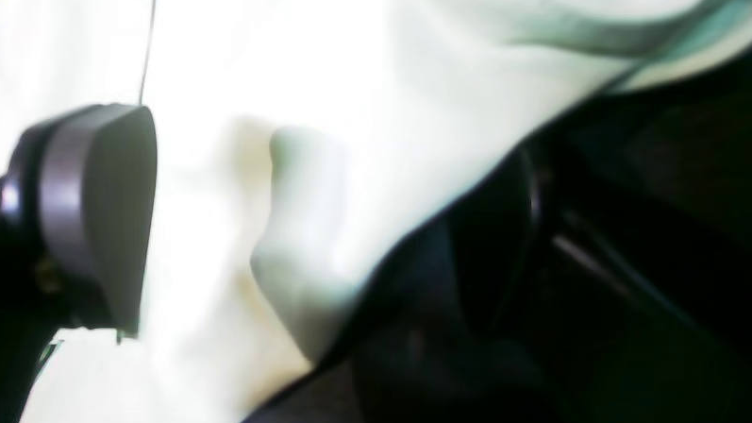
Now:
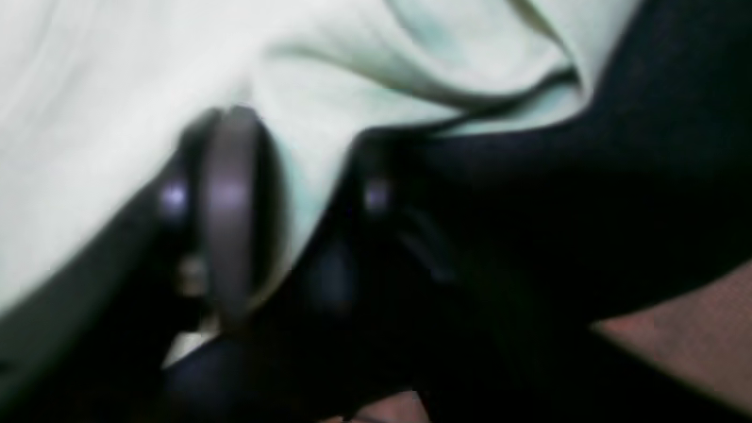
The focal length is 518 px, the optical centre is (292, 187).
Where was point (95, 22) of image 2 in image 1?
out of view
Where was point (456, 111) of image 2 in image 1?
moved
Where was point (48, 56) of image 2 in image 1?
out of view
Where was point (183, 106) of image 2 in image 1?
out of view
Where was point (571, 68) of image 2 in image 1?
moved
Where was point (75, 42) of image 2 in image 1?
out of view
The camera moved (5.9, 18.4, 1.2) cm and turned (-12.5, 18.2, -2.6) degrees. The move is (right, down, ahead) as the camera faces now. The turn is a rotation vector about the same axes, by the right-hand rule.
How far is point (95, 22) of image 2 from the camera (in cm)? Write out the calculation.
In image 1: out of view, so can't triangulate
Depth ~ 13.2 cm
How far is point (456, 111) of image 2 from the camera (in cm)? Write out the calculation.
In image 1: it moved, so can't triangulate
Depth ~ 9.8 cm
